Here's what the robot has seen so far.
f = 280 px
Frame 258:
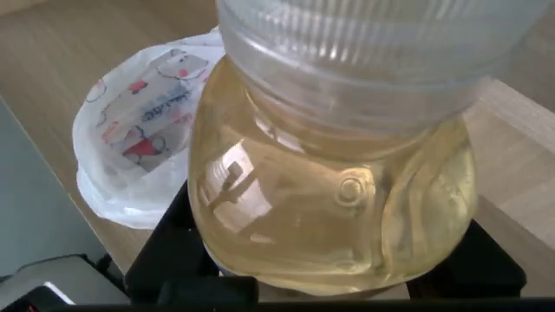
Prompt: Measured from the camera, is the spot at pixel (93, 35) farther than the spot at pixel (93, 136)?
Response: yes

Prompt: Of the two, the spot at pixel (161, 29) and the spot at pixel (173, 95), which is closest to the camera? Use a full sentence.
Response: Of the spot at pixel (161, 29) and the spot at pixel (173, 95), nearest the camera position is the spot at pixel (173, 95).

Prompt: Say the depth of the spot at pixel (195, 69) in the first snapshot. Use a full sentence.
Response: Along the camera's viewing axis, the spot at pixel (195, 69) in the first snapshot is 479 mm out.

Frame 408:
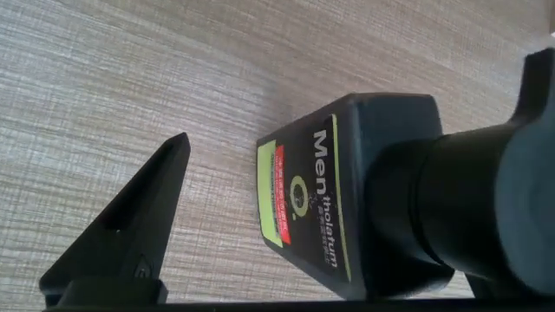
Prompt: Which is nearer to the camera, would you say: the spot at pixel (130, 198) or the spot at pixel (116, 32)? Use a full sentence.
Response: In the depth comparison of the spot at pixel (130, 198) and the spot at pixel (116, 32), the closer one is the spot at pixel (130, 198).

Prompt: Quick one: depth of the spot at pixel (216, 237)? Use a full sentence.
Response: Relative to the camera, the spot at pixel (216, 237) sits at a depth of 162 mm.

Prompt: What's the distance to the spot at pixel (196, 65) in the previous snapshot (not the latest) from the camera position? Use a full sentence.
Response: Seen from the camera, the spot at pixel (196, 65) in the previous snapshot (not the latest) lies at a depth of 477 mm.

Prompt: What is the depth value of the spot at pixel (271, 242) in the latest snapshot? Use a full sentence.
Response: In camera coordinates, the spot at pixel (271, 242) in the latest snapshot has a depth of 153 mm.

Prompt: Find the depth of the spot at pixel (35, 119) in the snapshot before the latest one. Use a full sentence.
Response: The distance between the lens and the spot at pixel (35, 119) in the snapshot before the latest one is 417 mm.

